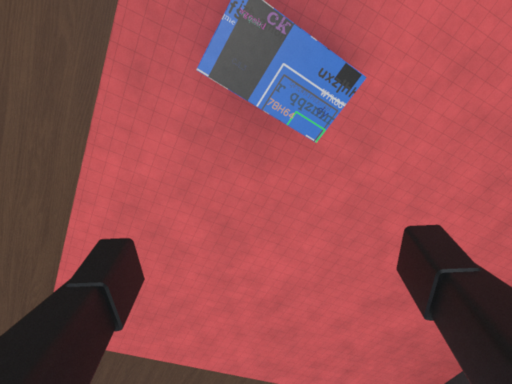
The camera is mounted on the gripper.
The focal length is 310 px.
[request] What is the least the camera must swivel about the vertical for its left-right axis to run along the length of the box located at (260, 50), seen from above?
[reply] approx. 32°
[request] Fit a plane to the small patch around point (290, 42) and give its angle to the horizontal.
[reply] approx. 0°
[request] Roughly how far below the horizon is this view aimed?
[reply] approx. 58°
